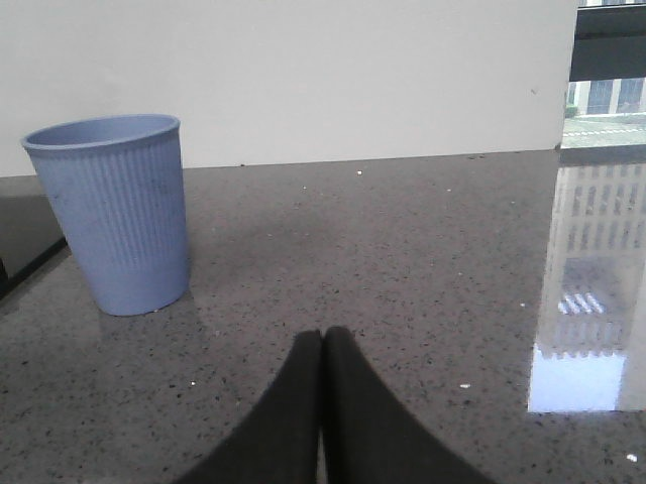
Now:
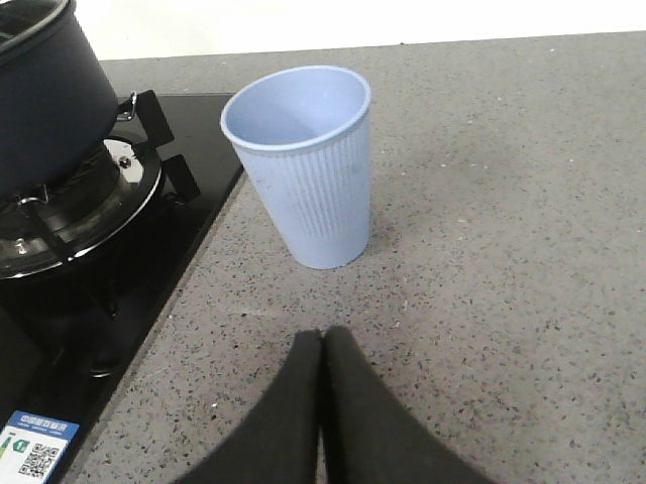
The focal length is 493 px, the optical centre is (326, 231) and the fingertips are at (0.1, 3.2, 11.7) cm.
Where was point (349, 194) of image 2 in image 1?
[157, 215]
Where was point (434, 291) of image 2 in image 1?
[248, 321]
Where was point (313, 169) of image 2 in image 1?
[114, 176]
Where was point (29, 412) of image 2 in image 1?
out of view
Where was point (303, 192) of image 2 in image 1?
[103, 204]
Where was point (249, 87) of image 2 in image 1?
[58, 124]
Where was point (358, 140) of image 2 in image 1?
[164, 156]
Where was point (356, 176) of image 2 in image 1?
[165, 197]
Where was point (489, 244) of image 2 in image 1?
[304, 283]
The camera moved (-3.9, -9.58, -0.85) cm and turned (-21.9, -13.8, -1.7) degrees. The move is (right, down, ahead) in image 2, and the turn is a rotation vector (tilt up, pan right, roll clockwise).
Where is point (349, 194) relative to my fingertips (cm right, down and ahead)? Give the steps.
Match in image 1: (157, 215)
Lens distortion: small
Without the rotation = (157, 215) rotated by (21.9, 13.8, 1.7) degrees = (277, 16)
Shift in y = 16 - 194 = -178 px
Pixels from centre = 16 - 231 = -215 px
Depth = (focal length * move down - pixels from centre * move ahead) / shift = (493 * (-9.58) - (-215) * (-0.85)) / (-178) = (-4722.94 - 182.75) / (-178) = -4905.69 / (-178) = 27.6 cm
Right of the camera = (x - centre x) * depth / focal length = (349 - 326) * 27.6 / 493 = 1.3 cm
Down from the camera = (y - centre y) * depth / focal length = (194 - 231) * 27.6 / 493 = -2.1 cm
From the fingertips = (right, down, depth) - fingertips = (1.3, -2.1, 27.6) - (0.1, 3.2, 11.7) = (1.2, -5.3, 15.9) cm
If I closed now, would that point be between the fingertips? no
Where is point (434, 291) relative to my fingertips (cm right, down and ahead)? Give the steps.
Match in image 1: (248, 321)
Lens distortion: small
Without the rotation = (248, 321) rotated by (21.9, 13.8, 1.7) degrees = (369, 129)
Shift in y = 129 - 291 = -162 px
Pixels from centre = 129 - 231 = -102 px
Depth = (focal length * move down - pixels from centre * move ahead) / shift = (493 * (-9.58) - (-102) * (-0.85)) / (-162) = (-4722.94 - 86.7) / (-162) = -4809.64 / (-162) = 29.7 cm
Right of the camera = (x - centre x) * depth / focal length = (434 - 326) * 29.7 / 493 = 6.5 cm
Down from the camera = (y - centre y) * depth / focal length = (291 - 231) * 29.7 / 493 = 3.6 cm
From the fingertips = (right, down, depth) - fingertips = (6.5, 3.6, 29.7) - (0.1, 3.2, 11.7) = (6.4, 0.4, 18.0) cm
If I closed now, would that point be between the fingertips? no
